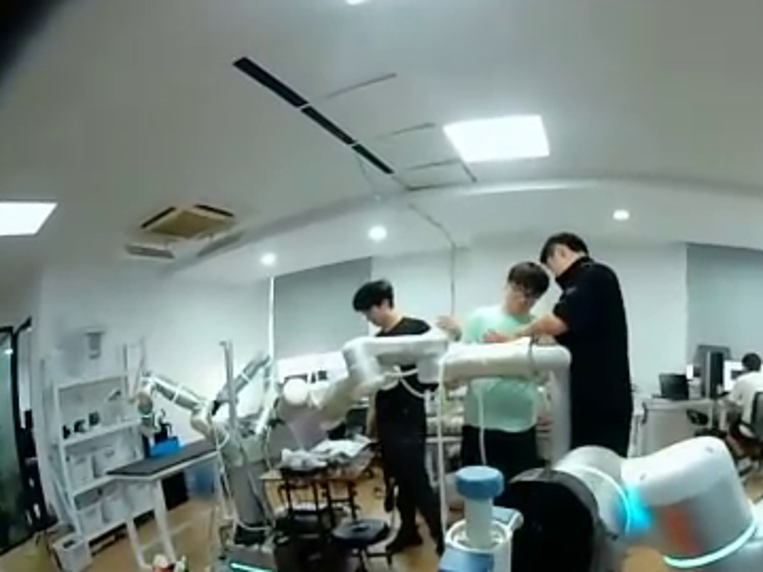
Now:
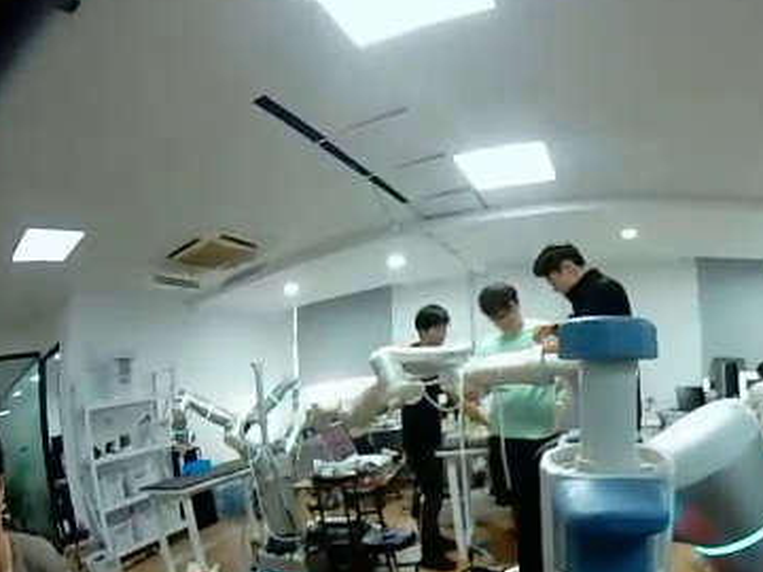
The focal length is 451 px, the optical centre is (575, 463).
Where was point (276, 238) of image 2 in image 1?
[253, 207]
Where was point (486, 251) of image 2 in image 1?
[471, 225]
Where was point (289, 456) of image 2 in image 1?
[259, 439]
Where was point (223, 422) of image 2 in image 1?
[190, 405]
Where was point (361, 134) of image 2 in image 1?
[346, 100]
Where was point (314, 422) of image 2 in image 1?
[282, 413]
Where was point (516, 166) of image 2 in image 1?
[508, 139]
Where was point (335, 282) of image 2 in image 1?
[314, 253]
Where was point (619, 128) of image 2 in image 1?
[623, 106]
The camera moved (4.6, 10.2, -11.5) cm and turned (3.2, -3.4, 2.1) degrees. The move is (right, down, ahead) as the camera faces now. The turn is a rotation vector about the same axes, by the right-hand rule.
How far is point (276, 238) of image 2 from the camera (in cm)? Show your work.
Same point in image 1: (253, 207)
Lens distortion: too large to triangulate
Depth by eye ≈ 285.7 cm
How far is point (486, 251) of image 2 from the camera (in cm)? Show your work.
Same point in image 1: (471, 225)
Lens distortion: too large to triangulate
Depth by eye ≈ 419.2 cm
